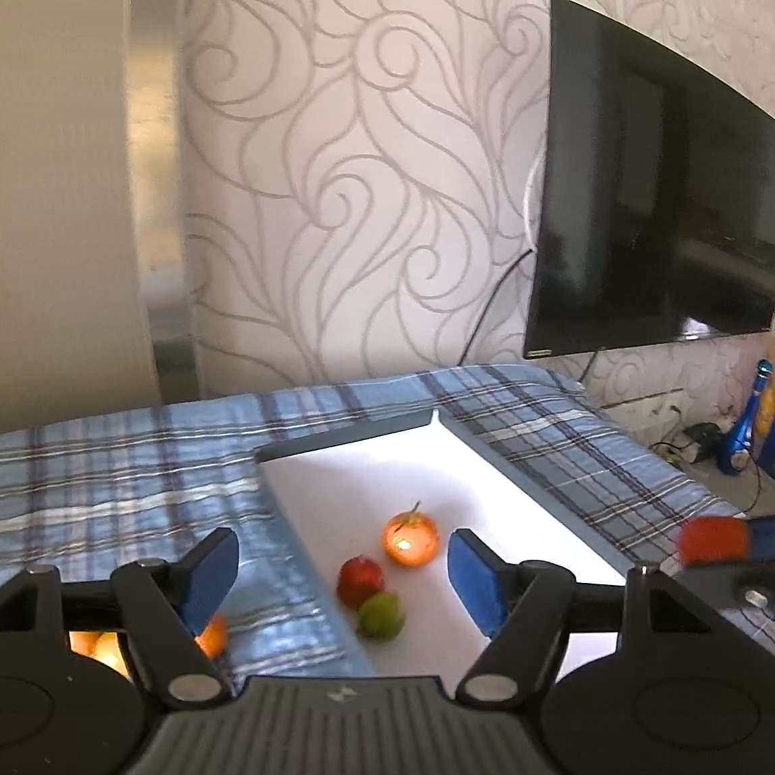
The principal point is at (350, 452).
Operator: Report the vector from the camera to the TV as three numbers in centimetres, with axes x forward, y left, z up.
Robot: 65.9, -50.4, 31.7
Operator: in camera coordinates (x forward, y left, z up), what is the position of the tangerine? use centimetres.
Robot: 31.4, -4.2, -7.4
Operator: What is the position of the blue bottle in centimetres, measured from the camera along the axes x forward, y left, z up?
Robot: 96.1, -101.8, 0.0
